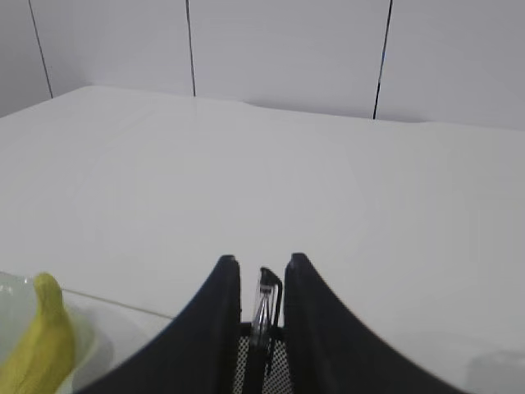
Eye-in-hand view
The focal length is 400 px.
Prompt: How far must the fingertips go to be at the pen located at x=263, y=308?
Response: 10.1 centimetres

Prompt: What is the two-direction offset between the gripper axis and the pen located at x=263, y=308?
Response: right: 0.3 centimetres; down: 7.6 centimetres

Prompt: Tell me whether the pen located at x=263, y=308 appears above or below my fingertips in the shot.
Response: below

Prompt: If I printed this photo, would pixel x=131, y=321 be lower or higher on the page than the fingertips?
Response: lower

